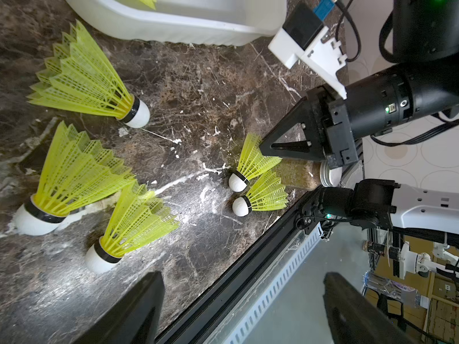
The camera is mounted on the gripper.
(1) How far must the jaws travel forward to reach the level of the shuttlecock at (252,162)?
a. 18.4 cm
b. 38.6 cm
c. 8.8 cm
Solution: a
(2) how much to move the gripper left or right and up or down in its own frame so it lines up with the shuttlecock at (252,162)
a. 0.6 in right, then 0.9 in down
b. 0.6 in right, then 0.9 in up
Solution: a
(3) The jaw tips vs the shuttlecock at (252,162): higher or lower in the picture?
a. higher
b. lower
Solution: b
